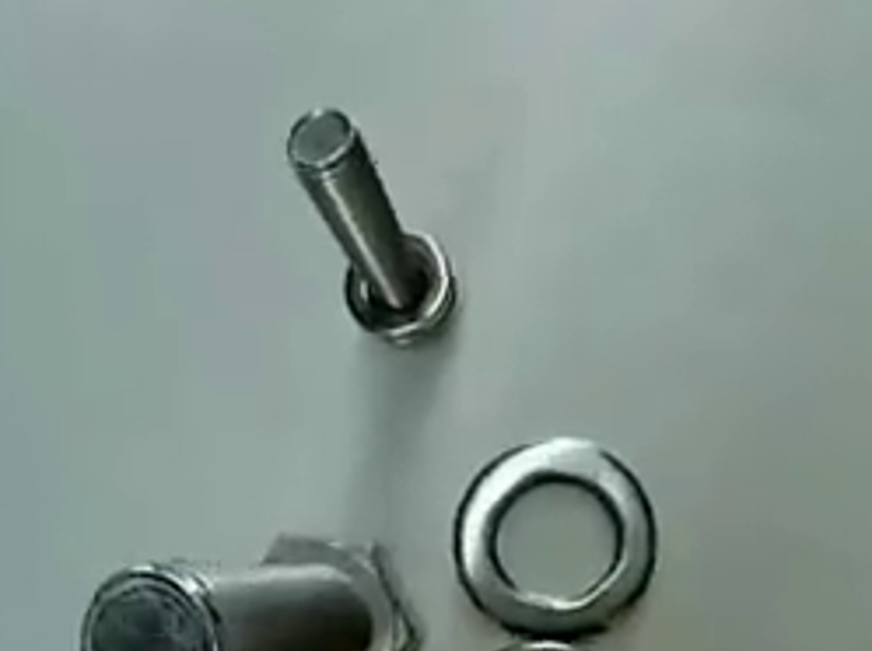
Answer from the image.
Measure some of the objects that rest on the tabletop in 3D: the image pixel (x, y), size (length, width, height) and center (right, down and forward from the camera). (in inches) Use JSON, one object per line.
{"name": "large silver bolt", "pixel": [400, 285], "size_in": [0.7, 0.5, 2.4], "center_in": [-0.3, -0.4, 4.6]}

